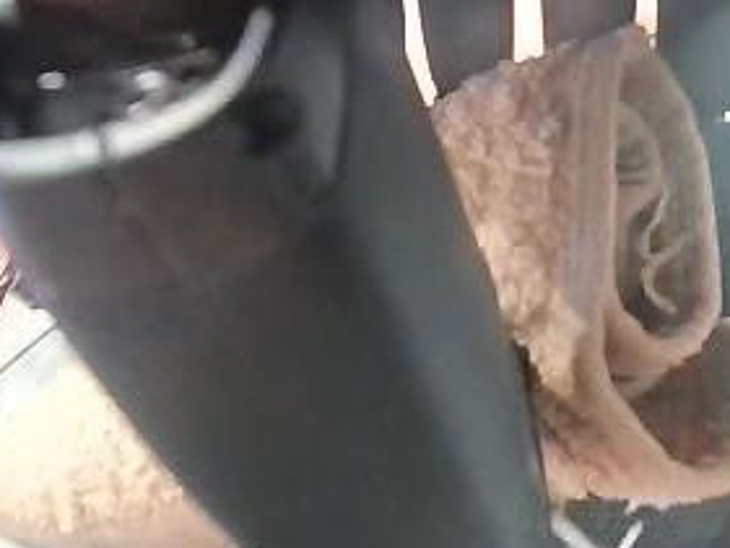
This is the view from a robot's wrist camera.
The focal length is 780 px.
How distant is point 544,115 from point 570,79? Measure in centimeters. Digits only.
0.6
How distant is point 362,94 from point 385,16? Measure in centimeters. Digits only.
0.8
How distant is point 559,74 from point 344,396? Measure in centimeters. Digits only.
4.7
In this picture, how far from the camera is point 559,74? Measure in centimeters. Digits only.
9.4
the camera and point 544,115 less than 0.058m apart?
no
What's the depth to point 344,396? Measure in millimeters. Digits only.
80
